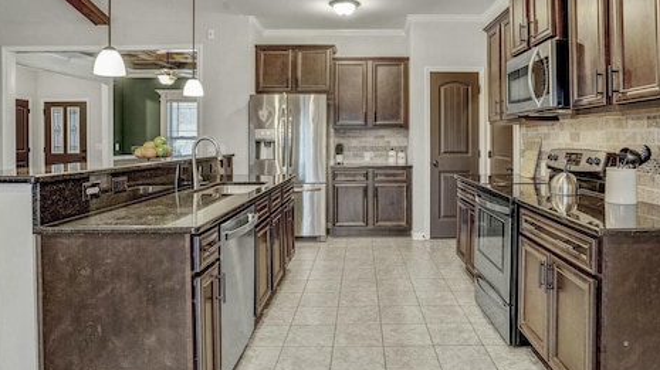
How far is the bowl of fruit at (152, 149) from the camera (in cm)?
334.4
